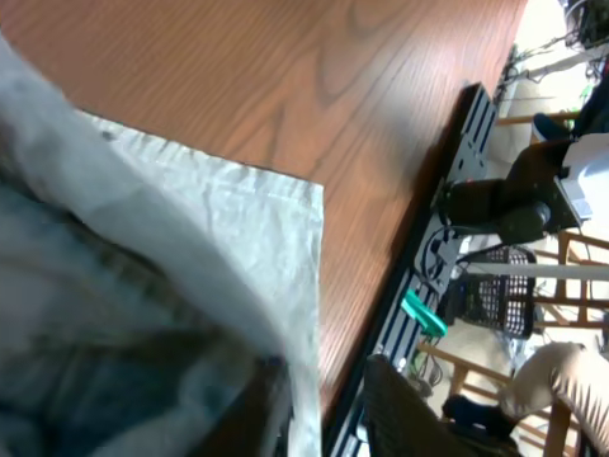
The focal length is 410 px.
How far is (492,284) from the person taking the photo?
1.863 meters

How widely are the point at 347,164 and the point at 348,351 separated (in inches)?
7.30

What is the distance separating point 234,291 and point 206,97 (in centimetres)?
15.2

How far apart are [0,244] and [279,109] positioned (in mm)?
227

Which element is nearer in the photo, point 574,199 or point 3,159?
point 3,159

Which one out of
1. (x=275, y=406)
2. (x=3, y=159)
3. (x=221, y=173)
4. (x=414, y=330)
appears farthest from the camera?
(x=414, y=330)

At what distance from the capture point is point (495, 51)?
62.3 cm

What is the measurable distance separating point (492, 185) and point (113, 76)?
36.0 centimetres

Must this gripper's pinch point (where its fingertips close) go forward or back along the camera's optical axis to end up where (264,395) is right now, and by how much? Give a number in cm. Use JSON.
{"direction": "back", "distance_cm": 2.3}

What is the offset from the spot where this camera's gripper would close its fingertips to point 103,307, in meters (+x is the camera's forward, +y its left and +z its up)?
(0.169, 0.130, -0.016)

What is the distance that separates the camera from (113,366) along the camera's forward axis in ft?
0.871

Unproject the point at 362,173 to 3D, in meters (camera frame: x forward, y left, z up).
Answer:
(0.427, -0.061, 0.057)

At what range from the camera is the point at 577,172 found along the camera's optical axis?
1.105ft

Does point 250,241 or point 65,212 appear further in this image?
point 250,241

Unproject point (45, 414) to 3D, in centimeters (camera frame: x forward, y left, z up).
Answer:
(24.4, 14.9, -10.7)

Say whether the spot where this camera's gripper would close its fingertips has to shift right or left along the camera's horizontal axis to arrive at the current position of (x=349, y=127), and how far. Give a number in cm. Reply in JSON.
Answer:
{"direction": "right", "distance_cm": 4.2}

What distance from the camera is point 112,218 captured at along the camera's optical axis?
262 mm

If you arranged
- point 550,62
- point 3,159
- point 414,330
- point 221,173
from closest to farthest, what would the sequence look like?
point 3,159 → point 221,173 → point 414,330 → point 550,62

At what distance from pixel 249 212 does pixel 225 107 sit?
0.284 feet

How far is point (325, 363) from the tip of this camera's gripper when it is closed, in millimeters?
304

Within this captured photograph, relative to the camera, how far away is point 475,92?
55.2cm

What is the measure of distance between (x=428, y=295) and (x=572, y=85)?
2.496m

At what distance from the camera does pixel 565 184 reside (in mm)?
346

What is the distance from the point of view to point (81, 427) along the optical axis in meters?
0.252

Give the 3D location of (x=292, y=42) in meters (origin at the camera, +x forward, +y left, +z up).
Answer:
(0.381, 0.011, 0.172)

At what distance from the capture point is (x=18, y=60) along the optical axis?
0.249 m
